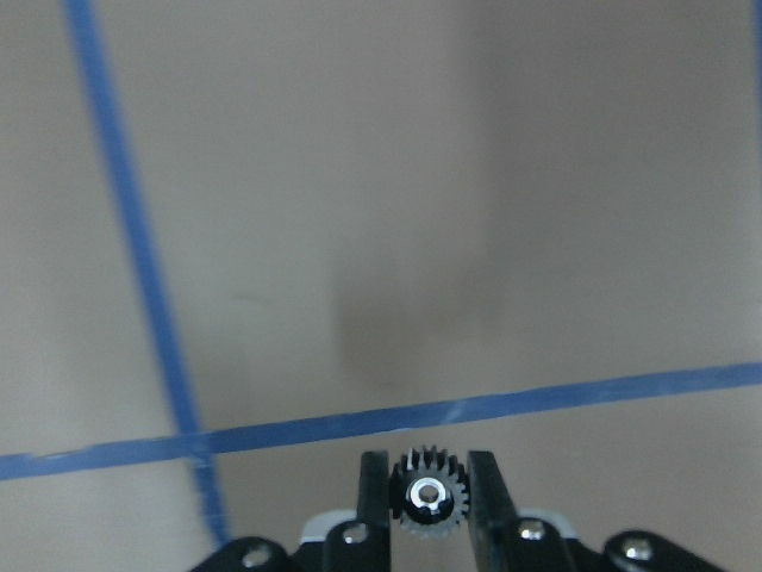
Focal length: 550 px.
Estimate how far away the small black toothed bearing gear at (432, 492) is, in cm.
13.8
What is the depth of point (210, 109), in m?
0.226
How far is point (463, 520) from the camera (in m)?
0.122
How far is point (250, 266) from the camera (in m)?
0.239
